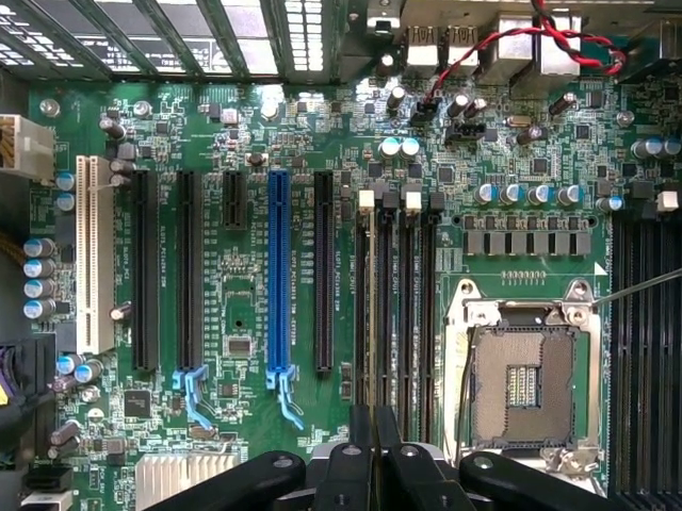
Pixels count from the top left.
Of the white end clips located at x=368, y=199 and the spot at x=535, y=491, which one is farther from the camera?
Answer: white end clips located at x=368, y=199
Measure the straight-line distance from the white end clips located at x=368, y=199 to the spot at x=369, y=385. (in cm) Number only.
Answer: 8.6
what is distance of the CPU socket located at x=524, y=378 to the camera
(in cm) Number only.
Answer: 20.0
Find the depth of the spot at x=168, y=65. (in cm) Number only.
Answer: 18.6
quick q: the spot at x=236, y=47 farther from cam than the spot at x=209, y=287?
Answer: nope
